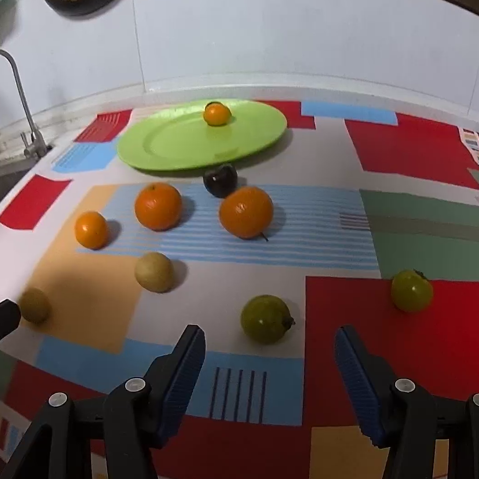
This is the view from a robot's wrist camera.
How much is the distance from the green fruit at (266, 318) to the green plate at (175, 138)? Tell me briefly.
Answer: I'd say 29.1 cm.
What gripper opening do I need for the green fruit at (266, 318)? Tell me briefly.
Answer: Roughly 2.7 cm.
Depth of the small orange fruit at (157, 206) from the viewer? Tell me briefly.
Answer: Its depth is about 20.2 cm.
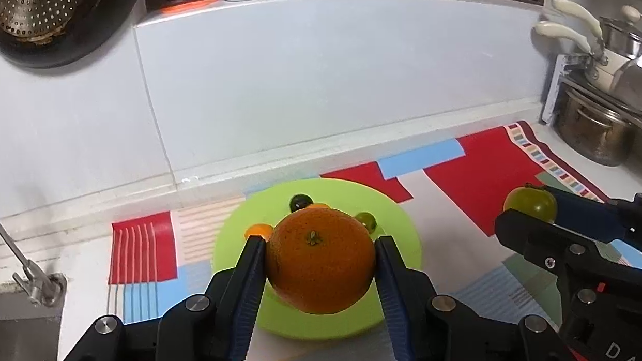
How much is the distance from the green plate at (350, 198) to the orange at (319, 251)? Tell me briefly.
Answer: I'd say 29.4 cm.
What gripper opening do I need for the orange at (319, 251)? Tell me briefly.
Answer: Roughly 3.7 cm.
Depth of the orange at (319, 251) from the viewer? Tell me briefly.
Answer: Its depth is about 9.7 cm.
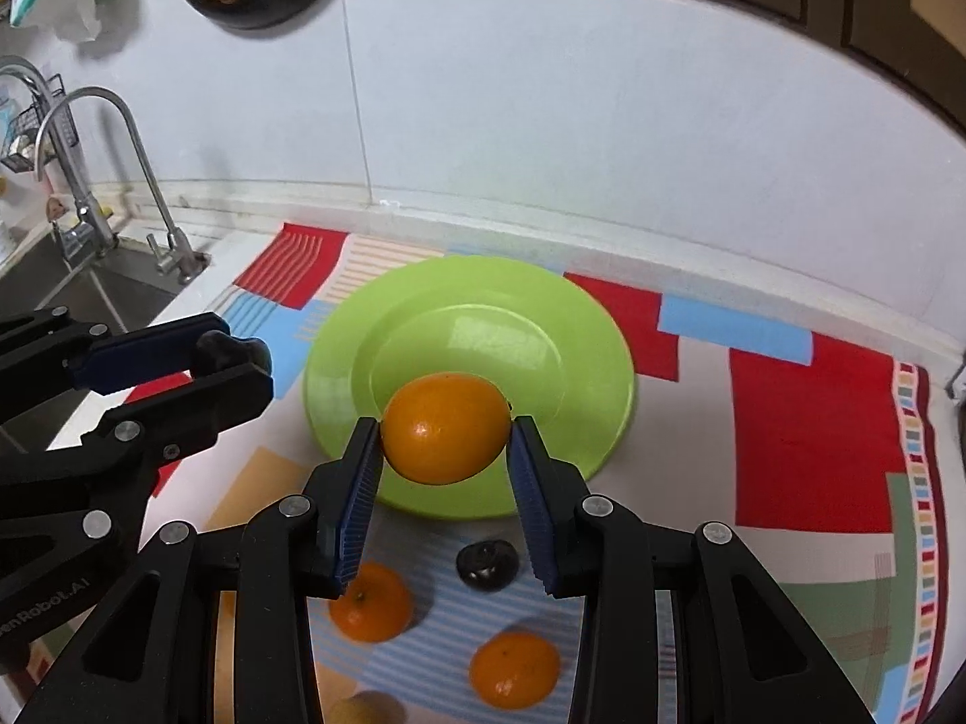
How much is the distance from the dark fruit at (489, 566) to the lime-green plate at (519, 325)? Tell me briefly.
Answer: I'd say 17.7 cm.
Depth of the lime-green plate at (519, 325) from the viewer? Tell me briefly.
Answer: Its depth is about 30.3 cm.
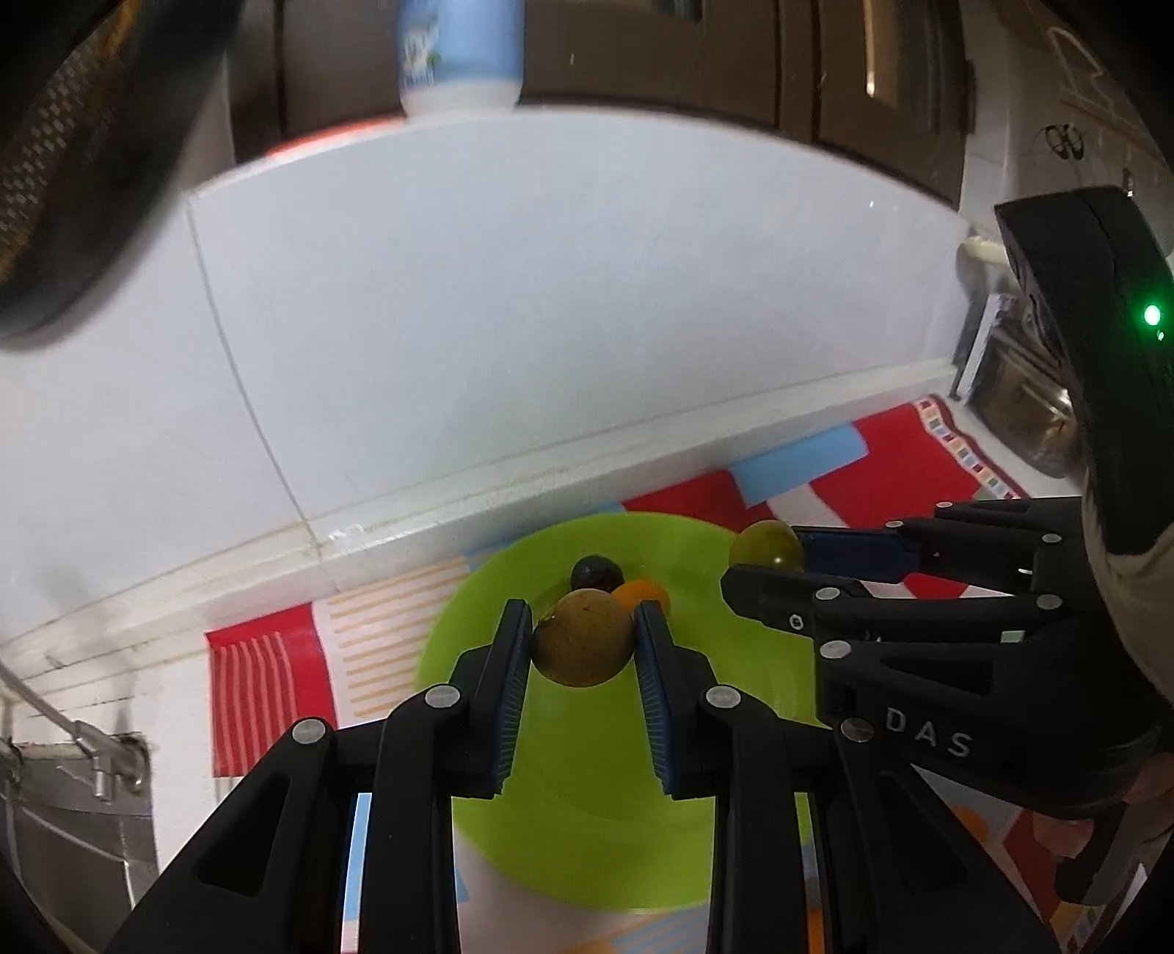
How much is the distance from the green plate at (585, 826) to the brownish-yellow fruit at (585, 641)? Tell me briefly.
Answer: I'd say 11.8 cm.
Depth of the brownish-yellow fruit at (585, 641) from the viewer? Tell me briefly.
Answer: Its depth is about 10.3 cm.
